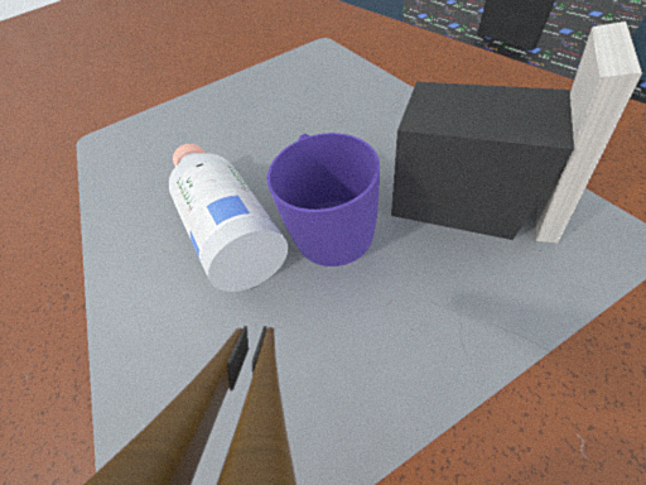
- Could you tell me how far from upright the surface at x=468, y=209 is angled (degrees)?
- about 0 deg
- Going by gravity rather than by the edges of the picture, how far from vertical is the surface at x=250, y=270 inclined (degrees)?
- about 0 deg
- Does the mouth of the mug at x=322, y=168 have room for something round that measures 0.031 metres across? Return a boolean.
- true
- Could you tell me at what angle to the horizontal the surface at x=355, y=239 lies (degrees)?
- about 87 deg
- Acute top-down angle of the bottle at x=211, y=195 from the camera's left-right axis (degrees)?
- about 57 deg
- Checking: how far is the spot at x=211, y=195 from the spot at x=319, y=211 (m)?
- about 0.086 metres
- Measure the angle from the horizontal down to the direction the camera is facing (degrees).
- about 55 deg
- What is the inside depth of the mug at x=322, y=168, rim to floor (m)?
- about 0.064 metres
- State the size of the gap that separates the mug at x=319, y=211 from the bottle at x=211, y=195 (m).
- about 0.005 metres
